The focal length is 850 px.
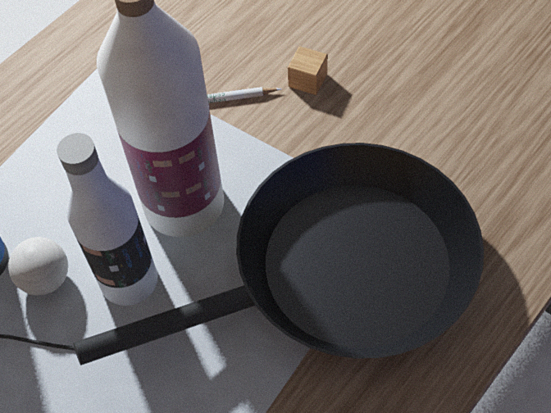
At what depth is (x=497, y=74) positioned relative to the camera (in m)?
0.994

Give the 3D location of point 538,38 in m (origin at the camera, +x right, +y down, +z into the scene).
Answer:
(0.313, -0.200, 1.020)

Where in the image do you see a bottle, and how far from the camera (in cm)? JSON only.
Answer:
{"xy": [162, 117], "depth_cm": 72.2}

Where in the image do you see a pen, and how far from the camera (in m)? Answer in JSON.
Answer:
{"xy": [239, 94], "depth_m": 0.981}

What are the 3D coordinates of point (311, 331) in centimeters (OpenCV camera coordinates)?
(3.5, 12.2, 83.0)

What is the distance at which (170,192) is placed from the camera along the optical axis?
82.1 centimetres

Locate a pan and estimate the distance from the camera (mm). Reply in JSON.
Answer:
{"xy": [341, 257], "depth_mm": 871}

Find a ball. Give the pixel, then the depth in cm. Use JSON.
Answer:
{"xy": [38, 265], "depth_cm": 82.2}

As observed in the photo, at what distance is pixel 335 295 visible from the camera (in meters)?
0.849

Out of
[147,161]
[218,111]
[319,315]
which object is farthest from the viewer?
[218,111]

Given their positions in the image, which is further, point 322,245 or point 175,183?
point 322,245

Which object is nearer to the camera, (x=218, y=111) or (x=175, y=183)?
(x=175, y=183)

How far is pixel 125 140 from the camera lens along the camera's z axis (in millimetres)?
770

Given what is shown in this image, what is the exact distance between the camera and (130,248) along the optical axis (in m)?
0.775

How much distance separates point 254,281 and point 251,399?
11.3 centimetres

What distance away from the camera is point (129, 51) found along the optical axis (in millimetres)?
678

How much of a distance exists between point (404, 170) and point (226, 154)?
198 millimetres

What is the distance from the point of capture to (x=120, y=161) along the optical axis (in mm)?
948

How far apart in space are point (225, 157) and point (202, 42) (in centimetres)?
17.6

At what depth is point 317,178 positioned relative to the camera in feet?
2.971

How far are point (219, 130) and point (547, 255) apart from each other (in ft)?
1.240
